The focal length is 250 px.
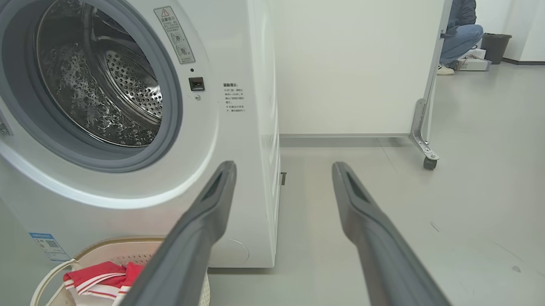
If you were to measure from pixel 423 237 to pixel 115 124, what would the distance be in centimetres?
79.0

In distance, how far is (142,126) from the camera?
1.976ft

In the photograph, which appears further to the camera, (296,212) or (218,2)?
(296,212)

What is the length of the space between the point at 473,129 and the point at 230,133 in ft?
3.852

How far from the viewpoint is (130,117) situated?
0.618 m

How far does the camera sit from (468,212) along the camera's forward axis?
64.8 cm

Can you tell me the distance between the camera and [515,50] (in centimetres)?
217.8

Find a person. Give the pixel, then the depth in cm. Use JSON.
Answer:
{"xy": [461, 26], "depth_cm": 178.6}

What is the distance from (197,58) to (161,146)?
153 millimetres

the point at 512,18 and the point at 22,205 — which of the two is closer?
the point at 22,205

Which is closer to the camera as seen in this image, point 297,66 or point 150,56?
point 150,56

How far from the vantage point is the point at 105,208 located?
1.443ft

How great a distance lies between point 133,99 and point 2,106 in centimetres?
29.0

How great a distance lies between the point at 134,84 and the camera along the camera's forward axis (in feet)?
2.030

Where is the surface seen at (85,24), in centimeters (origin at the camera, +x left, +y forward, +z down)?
(42.3, 53.8, -29.1)

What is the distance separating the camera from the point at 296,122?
3.074ft

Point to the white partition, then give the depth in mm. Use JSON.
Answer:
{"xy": [354, 50], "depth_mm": 787}

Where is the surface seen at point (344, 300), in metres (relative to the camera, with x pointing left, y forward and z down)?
(-0.134, 0.470, 0.277)

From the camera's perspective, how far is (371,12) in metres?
0.725
